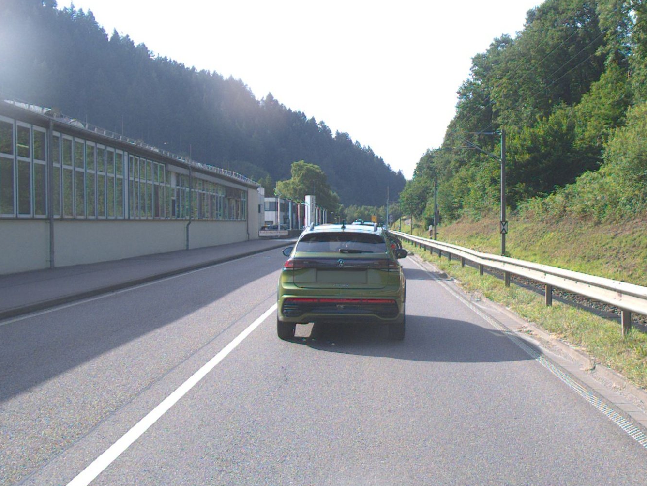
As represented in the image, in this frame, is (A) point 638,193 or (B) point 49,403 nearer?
(B) point 49,403

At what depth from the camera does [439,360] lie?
897 cm

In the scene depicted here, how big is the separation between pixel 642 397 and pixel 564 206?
51.6 meters

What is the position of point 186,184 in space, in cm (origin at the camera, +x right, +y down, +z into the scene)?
(-680, -276, 3956)

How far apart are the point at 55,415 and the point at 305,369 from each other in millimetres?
2916

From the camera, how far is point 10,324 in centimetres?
1218

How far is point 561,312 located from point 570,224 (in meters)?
43.0

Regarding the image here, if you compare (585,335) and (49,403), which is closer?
(49,403)

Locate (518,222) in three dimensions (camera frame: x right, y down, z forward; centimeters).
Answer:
(1733, -177, 6846)

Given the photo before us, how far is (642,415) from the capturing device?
6374mm

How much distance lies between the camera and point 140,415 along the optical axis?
21.4 feet

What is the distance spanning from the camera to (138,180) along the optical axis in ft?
103

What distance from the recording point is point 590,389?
7.27 m

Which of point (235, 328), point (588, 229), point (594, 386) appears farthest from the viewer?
point (588, 229)

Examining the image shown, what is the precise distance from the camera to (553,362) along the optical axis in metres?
8.81

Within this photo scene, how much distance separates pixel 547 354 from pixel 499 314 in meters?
4.49

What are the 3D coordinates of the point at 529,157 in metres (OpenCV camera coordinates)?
(19.08, -7.54, 71.04)

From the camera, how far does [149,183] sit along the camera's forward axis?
32955mm

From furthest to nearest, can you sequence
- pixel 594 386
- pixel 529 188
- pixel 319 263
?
pixel 529 188 → pixel 319 263 → pixel 594 386

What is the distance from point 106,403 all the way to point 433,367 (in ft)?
11.6

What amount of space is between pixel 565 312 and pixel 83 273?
14339 millimetres

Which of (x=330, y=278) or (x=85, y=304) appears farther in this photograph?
(x=85, y=304)

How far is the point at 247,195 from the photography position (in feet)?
196
